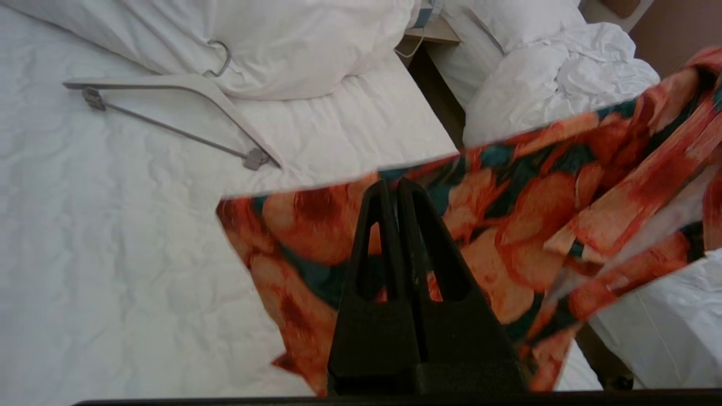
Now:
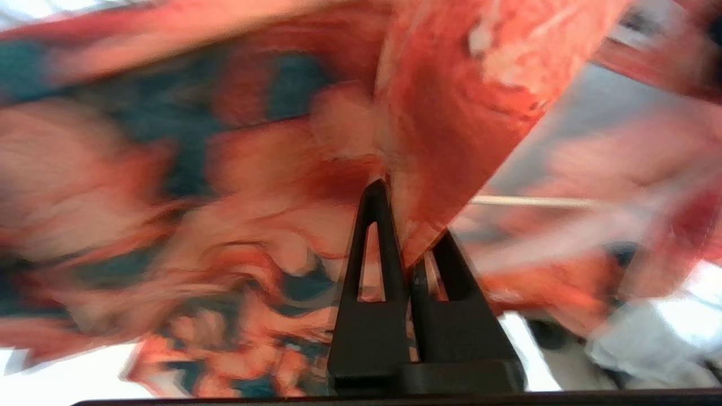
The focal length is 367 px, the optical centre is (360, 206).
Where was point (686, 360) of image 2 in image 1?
out of view
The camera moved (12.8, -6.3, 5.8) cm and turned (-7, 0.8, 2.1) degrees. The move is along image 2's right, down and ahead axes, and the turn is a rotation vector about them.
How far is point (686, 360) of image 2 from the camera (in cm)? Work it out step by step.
Same point in image 1: out of view, so can't triangulate
Estimated depth ~ 92.0 cm
